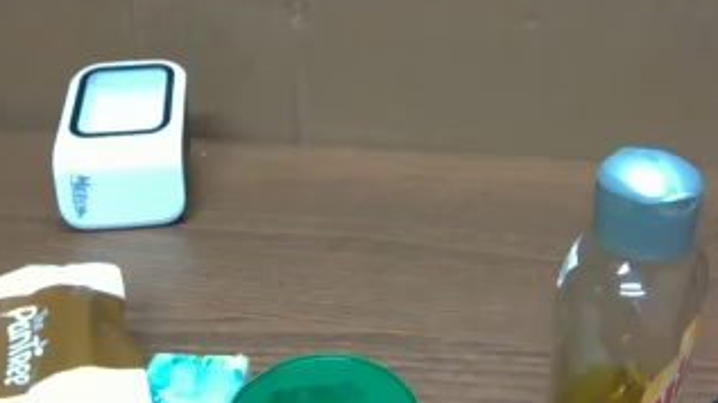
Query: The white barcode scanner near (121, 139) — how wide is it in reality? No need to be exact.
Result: 9 centimeters
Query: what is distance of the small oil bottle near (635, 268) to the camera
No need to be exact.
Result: 22 centimeters
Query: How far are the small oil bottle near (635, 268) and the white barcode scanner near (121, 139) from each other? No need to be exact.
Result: 38 centimeters
